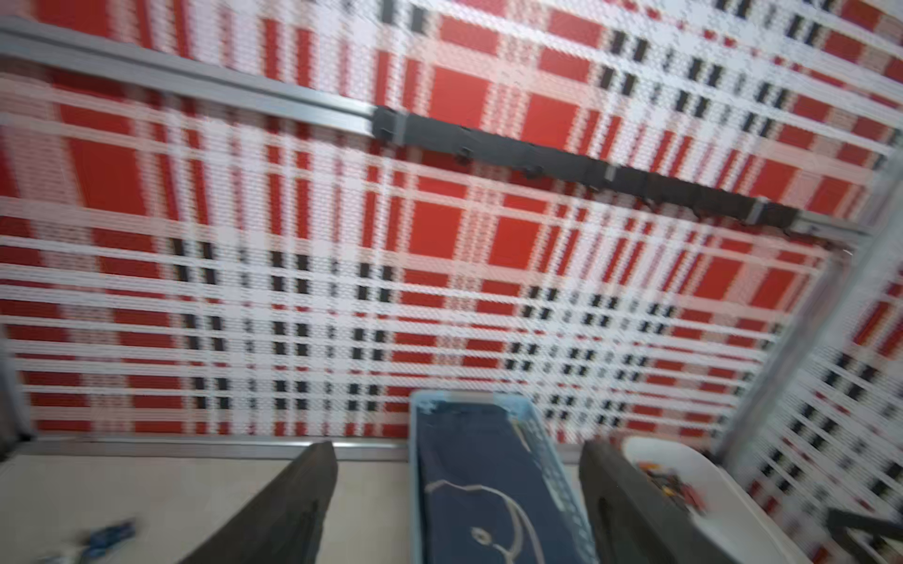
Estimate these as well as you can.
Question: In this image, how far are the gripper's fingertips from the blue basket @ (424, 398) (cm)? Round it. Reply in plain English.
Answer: Looks like 45cm.

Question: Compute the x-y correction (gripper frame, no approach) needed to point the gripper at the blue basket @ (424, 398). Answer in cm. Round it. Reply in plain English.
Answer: The gripper should go 5cm to the left and 31cm down.

